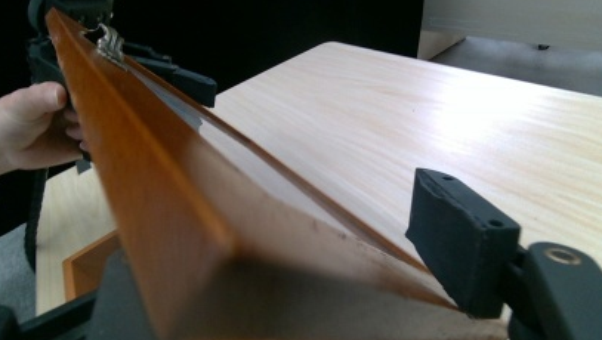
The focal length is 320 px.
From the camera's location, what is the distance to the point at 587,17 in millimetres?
1470

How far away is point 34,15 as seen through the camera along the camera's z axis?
23.3cm

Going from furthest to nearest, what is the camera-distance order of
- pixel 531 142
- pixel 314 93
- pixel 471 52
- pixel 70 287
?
pixel 471 52
pixel 314 93
pixel 531 142
pixel 70 287

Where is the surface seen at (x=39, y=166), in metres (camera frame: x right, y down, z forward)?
(-0.259, -0.004, 0.312)

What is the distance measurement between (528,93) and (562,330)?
44.9 cm

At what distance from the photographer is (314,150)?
41.0 cm

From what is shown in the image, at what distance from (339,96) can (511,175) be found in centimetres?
26.9

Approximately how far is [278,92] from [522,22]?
168.5 centimetres

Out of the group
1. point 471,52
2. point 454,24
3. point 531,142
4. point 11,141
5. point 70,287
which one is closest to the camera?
point 70,287

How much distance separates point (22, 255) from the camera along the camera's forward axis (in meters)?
1.43

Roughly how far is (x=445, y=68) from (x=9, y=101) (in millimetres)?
529

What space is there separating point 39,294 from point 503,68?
2.26 meters

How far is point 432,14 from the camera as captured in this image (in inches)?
73.08

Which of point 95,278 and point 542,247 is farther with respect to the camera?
point 95,278

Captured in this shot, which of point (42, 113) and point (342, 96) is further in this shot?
point (342, 96)

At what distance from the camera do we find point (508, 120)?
374mm

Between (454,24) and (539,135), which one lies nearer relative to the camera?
(539,135)

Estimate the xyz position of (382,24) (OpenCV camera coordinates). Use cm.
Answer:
(31.4, -56.4, 124.7)

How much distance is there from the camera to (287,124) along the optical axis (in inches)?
18.62

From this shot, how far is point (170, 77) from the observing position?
27.9 cm

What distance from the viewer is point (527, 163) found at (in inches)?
12.52

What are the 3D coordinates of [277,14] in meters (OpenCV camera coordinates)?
(-0.078, -0.515, 1.061)

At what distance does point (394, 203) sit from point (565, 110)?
239 mm
